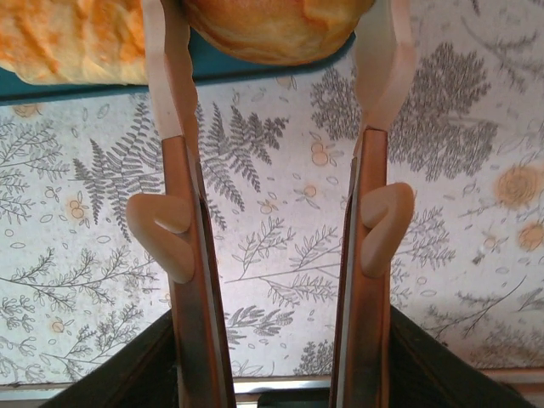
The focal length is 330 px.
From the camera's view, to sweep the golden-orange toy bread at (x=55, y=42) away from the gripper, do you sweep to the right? no
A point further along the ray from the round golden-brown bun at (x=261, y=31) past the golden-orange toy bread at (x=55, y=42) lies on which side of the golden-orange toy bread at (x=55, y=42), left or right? left
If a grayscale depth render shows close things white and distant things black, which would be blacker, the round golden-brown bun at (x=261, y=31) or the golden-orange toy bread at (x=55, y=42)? the golden-orange toy bread
